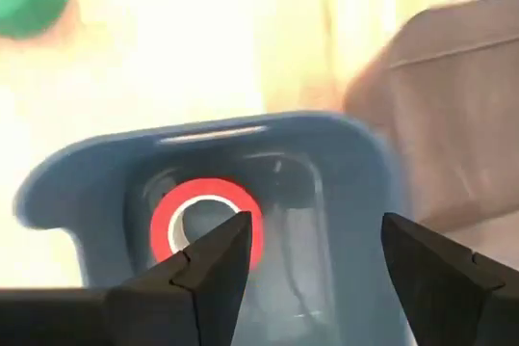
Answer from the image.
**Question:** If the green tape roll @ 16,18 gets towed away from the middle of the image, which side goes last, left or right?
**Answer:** right

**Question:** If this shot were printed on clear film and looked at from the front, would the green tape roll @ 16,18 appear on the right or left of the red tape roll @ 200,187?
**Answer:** left

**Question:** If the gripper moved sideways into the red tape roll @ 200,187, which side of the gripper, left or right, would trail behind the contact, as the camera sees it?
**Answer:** right

